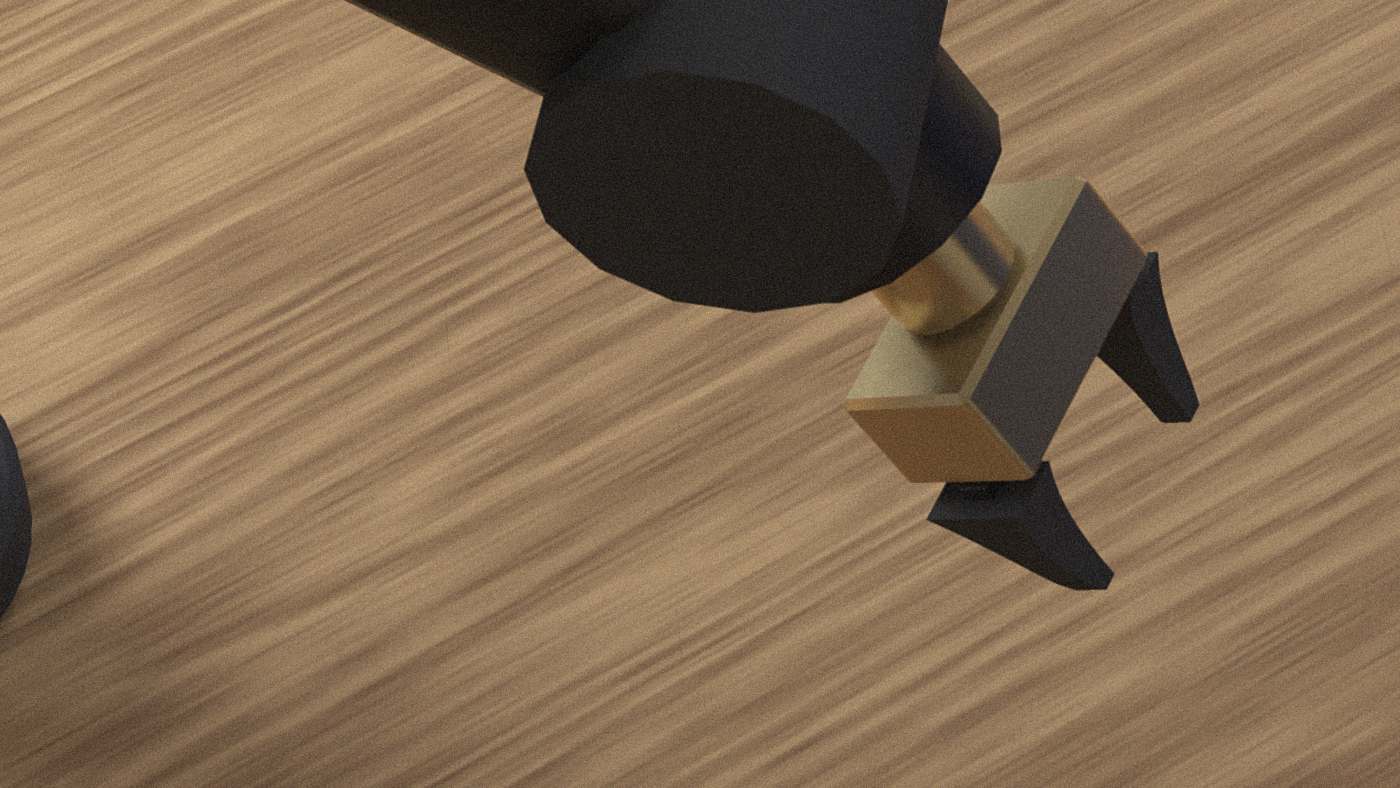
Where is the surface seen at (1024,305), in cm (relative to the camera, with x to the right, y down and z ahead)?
(9.6, -2.6, 121.6)

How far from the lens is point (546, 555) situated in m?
1.468

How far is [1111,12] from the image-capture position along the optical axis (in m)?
1.611

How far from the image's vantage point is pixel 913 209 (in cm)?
117.1

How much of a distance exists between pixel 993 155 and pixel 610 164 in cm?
12.0

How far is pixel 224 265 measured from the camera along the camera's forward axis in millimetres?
1542

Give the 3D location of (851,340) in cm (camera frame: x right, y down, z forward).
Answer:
(5.6, -2.0, 152.1)

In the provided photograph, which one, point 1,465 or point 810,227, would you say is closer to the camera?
point 810,227

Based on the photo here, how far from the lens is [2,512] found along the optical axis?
1.437 metres

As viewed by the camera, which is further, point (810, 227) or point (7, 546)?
point (7, 546)

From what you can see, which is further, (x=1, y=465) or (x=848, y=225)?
(x=1, y=465)

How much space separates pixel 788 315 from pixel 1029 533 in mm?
312

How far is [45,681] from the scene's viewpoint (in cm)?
143.9

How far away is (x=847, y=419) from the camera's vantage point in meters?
1.501

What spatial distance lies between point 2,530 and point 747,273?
0.376 metres

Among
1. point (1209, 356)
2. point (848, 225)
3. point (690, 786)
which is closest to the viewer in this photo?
point (848, 225)

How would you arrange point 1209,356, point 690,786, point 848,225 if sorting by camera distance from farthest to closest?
1. point 1209,356
2. point 690,786
3. point 848,225

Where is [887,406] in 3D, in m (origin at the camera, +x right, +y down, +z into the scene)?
(0.056, 0.004, 1.221)

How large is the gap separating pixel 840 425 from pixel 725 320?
0.063 metres

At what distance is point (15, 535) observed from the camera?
144.0 centimetres

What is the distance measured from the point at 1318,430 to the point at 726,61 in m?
0.460

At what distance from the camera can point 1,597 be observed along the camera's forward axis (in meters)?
1.443

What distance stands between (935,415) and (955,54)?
414mm
